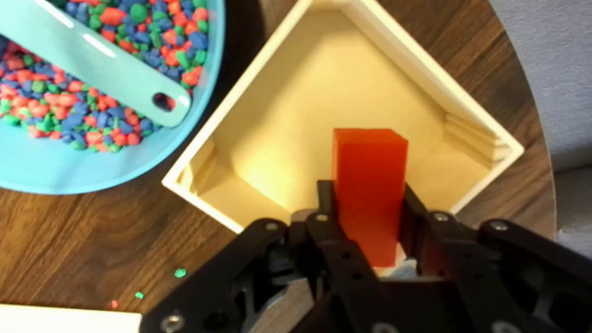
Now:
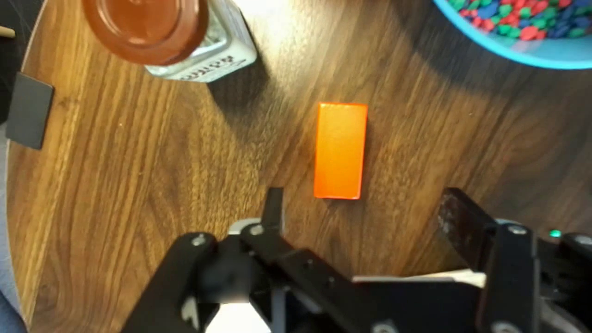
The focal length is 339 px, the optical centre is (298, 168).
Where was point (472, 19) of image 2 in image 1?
out of view
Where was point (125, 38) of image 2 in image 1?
out of view
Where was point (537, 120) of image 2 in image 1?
[122, 198]
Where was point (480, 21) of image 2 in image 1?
out of view
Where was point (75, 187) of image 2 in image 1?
out of view
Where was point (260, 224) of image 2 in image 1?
on the gripper
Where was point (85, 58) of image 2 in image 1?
out of view
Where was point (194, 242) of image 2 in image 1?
on the gripper
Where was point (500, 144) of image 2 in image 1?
[88, 209]
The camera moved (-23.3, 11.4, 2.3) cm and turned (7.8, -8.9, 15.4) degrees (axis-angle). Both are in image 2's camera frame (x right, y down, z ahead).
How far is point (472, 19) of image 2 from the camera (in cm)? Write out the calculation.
Match in image 1: out of view, so can't triangulate
Estimated depth ≈ 18.6 cm
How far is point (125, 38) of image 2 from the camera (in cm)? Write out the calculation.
Match in image 1: out of view, so can't triangulate
Estimated depth ≈ 12.4 cm
